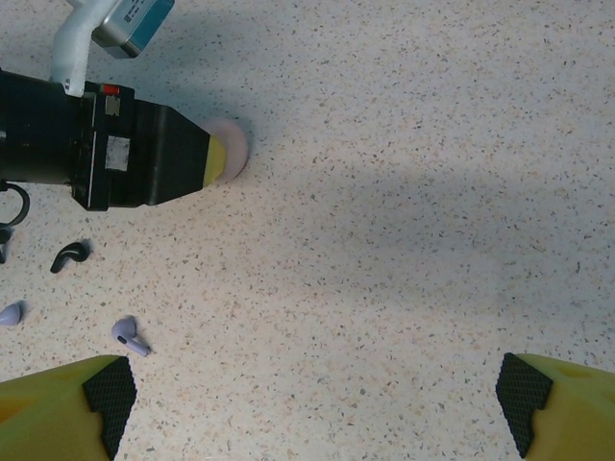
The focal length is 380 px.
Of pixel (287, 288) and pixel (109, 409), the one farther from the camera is pixel (287, 288).
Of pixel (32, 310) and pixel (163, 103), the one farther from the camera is pixel (163, 103).
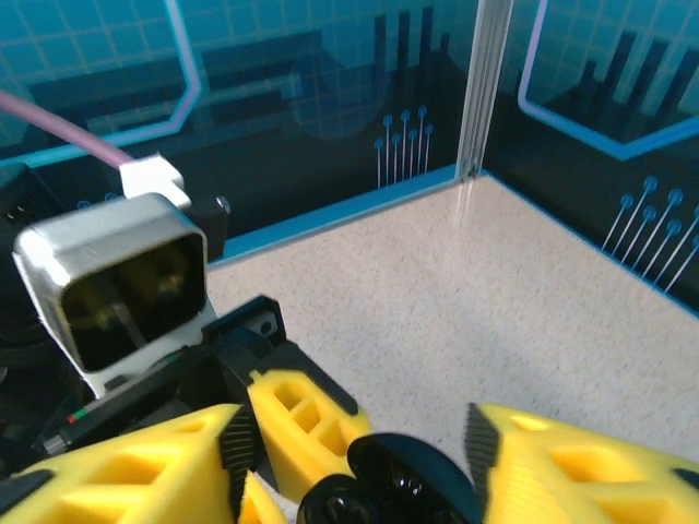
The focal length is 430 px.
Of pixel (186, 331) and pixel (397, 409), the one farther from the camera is pixel (397, 409).
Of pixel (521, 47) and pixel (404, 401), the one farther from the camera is pixel (521, 47).
